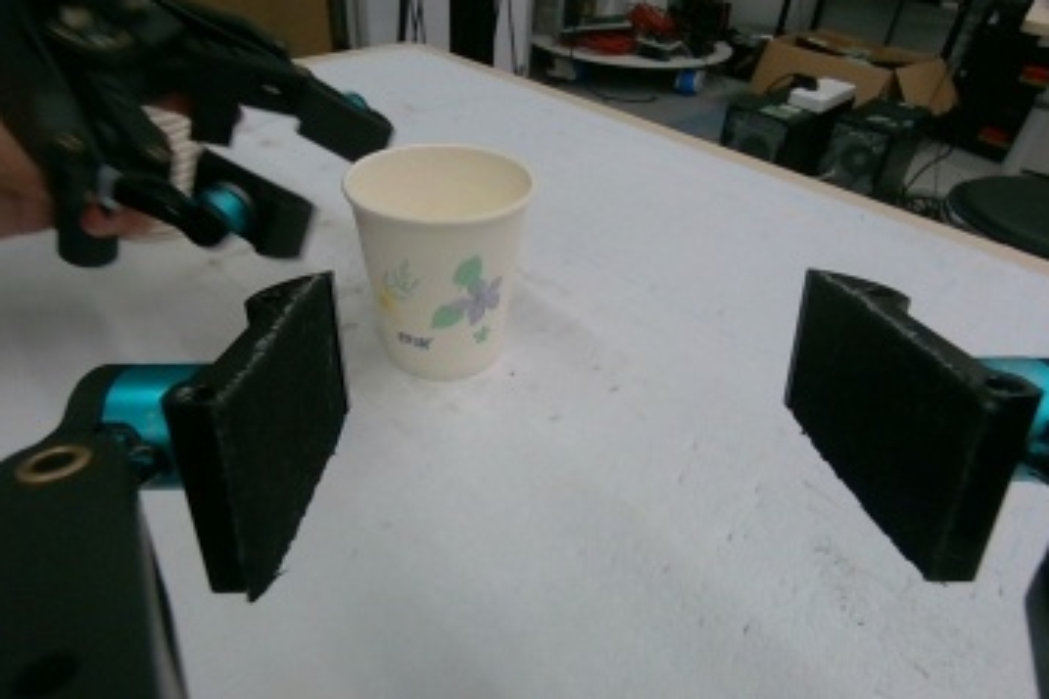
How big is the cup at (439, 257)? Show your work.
Actual size ≈ 10.0 cm
Edges: (439, 145), (439, 377)
Size in pixels = 377 − 145 = 232 px
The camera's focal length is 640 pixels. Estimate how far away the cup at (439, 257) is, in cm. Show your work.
Distance = focal length × actual size / size in pixels = 640 × 10.0 / 232 = 27.6 cm
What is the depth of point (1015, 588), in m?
0.209
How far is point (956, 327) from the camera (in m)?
0.328
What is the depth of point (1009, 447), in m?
0.070
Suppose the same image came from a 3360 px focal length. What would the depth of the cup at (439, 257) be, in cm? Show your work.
Distance = focal length × actual size / size in pixels = 3360 × 10.0 / 232 = 144.8 cm
